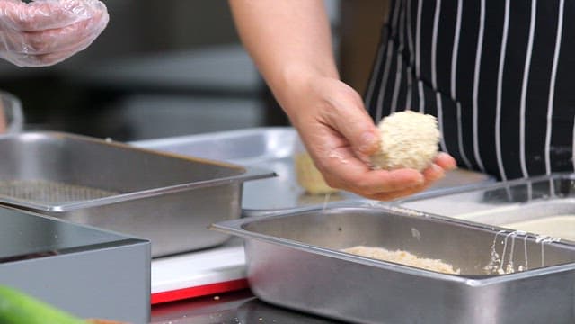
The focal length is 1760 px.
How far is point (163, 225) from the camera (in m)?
1.438
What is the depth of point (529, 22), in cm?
168.7
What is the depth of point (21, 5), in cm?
136.3
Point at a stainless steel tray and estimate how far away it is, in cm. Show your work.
Pixel: (279, 162)
Opposite edges: (131, 143), (492, 181)
Apparent size = √((492 - 131)² + (181 - 143)²) = 363 px
True size ≈ 39.0 cm
Distance from the camera = focal length × true size / apparent size = 1760 × 39.0 / 363 = 189.1 cm
